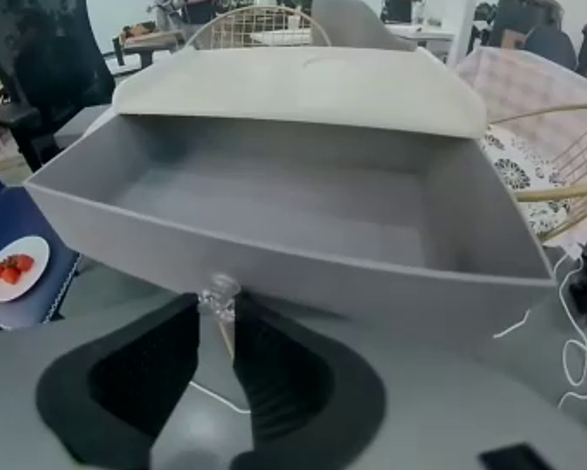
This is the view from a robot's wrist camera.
depth of the drawer at pixel <277, 197>	173 millimeters
Euclidean distance the drawer at pixel <277, 197> to pixel <199, 265>	78 millimeters
greater camera distance (pixel <147, 206>, pixel <242, 123>)	pixel <242, 123>
camera-nearest of pixel <7, 159> and pixel <202, 173>	pixel <202, 173>
pixel <396, 57> depth beyond pixel <199, 265>	67 millimeters
